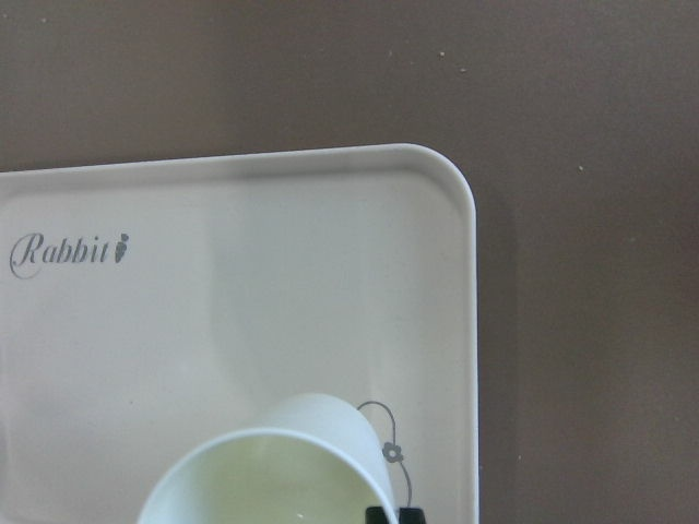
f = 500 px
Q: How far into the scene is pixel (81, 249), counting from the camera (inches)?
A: 11.5 in
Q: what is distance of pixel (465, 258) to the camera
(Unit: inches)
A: 9.1 in
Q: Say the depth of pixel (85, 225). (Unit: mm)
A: 292 mm
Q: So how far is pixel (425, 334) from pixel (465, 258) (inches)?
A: 1.6 in
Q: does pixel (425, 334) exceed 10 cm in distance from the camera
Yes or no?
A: Yes
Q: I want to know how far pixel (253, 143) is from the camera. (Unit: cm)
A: 26.4 cm
